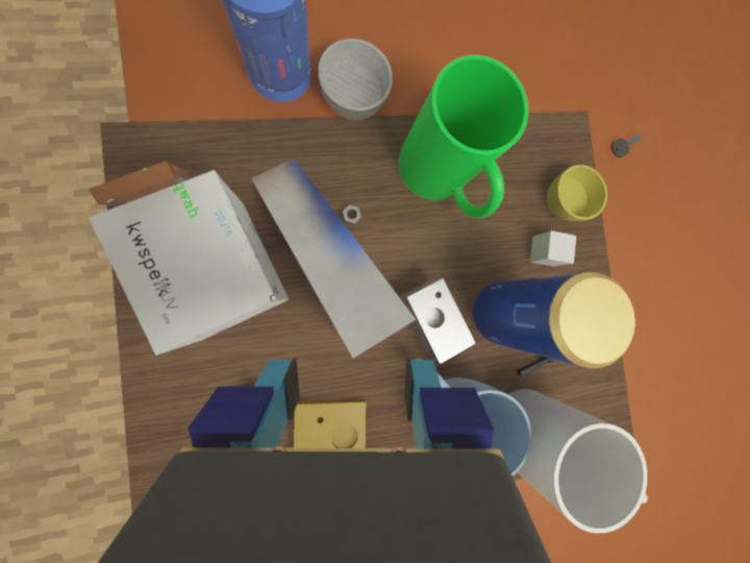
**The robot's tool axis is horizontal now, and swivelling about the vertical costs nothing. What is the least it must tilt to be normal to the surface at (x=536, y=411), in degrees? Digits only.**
0

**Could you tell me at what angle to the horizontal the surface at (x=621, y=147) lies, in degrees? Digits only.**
1

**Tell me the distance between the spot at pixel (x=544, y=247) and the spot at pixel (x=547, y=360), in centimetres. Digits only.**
12

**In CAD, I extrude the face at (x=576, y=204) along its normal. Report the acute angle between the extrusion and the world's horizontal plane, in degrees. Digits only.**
90

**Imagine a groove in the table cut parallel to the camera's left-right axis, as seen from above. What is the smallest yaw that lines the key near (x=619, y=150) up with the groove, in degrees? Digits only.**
30

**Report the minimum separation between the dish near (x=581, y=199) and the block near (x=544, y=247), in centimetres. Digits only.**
2

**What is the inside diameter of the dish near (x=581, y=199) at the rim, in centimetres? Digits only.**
5

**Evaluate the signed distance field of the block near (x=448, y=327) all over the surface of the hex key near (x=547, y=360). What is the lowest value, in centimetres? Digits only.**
7

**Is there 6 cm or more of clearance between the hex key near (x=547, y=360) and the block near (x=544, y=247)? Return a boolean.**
True

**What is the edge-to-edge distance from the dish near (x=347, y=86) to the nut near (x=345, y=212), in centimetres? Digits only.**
8

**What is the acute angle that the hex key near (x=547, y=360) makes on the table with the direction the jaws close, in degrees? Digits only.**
23

